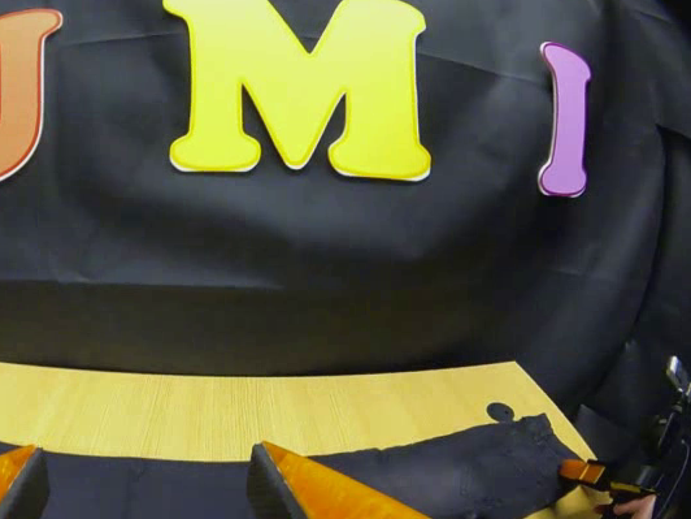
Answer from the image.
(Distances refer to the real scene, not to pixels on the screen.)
Tell me the distance between the point at 443,69 and the point at 111,373.
Answer:
about 71.5 centimeters
Estimate the distance between the camera and the point at 229,266.
Answer:
about 53.0 centimeters
Pick the farther one: the point at 111,373 or the point at 70,138.
Answer:
the point at 111,373
What depth does the camera see the point at 313,406 at?
Answer:
about 57.0 centimeters
